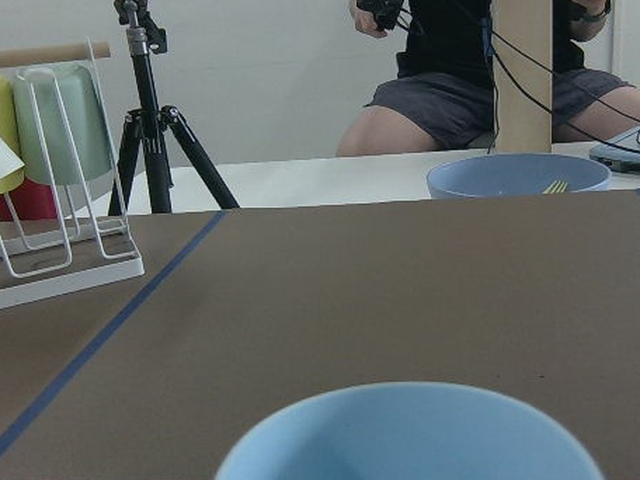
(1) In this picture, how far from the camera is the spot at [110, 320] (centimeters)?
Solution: Somewhere near 43.3 centimeters.
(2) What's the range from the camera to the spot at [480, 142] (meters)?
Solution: Close to 1.397 meters.
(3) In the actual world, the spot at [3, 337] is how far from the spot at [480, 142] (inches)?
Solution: Close to 45.3 inches.
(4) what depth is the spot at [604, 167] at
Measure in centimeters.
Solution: Roughly 68.9 centimeters.
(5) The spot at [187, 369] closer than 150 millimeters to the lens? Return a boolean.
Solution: false
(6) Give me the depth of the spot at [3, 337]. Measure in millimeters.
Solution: 424 millimeters from the camera.
